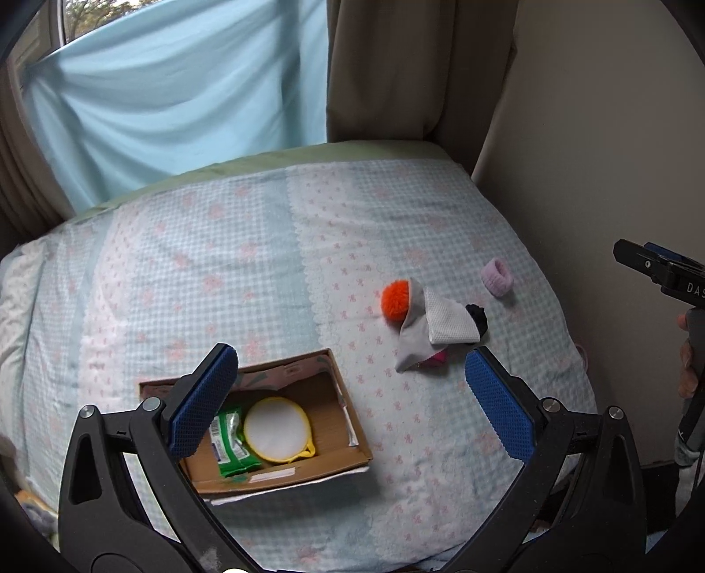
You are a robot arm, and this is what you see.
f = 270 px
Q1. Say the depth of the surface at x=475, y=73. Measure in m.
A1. 0.64 m.

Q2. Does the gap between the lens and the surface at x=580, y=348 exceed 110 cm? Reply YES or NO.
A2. NO.

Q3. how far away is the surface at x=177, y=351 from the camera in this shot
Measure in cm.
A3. 43 cm.

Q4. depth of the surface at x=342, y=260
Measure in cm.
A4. 56 cm.

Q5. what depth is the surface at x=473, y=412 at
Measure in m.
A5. 0.39 m.

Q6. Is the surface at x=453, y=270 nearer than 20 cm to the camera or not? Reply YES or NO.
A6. NO.

